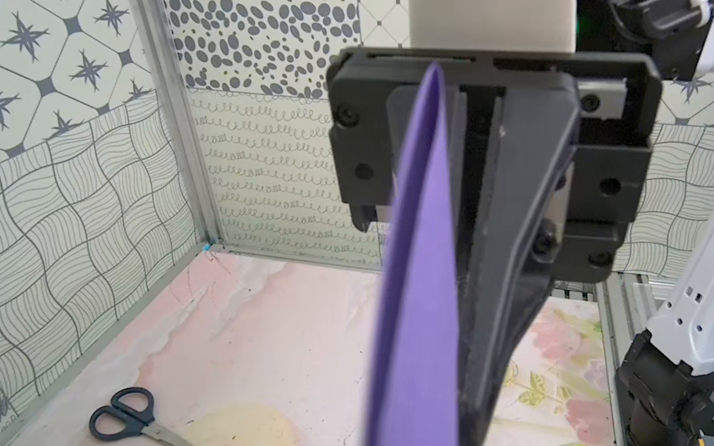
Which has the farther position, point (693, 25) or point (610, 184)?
point (693, 25)

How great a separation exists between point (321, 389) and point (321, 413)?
1.41 inches

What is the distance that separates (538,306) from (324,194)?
30.18 inches

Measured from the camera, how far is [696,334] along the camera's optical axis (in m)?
0.395

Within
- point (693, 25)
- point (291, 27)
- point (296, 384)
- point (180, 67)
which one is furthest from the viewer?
point (180, 67)

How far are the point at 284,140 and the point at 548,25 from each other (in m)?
0.762

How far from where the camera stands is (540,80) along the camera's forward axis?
0.122 m

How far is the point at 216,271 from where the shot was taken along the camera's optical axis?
35.32 inches

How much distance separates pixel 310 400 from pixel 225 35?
21.40 inches

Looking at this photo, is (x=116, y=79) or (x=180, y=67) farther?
(x=180, y=67)

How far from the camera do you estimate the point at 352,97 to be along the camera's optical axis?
0.141 meters

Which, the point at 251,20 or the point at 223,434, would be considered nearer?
the point at 223,434

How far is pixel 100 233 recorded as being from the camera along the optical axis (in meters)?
0.799

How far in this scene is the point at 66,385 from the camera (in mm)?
725

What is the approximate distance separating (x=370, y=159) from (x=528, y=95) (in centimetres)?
5.7

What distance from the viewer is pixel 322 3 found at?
0.721 meters

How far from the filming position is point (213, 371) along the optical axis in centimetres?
70.3

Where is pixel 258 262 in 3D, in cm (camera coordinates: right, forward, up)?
(-16.6, 90.3, -6.6)

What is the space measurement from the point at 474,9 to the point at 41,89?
0.716m

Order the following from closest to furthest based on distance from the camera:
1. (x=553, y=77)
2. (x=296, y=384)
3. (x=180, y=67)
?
1. (x=553, y=77)
2. (x=296, y=384)
3. (x=180, y=67)

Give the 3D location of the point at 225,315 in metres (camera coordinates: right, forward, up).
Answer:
(-0.195, 0.795, -0.135)

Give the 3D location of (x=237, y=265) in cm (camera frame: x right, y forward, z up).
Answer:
(-20.2, 90.1, -7.1)

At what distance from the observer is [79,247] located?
2.513 feet
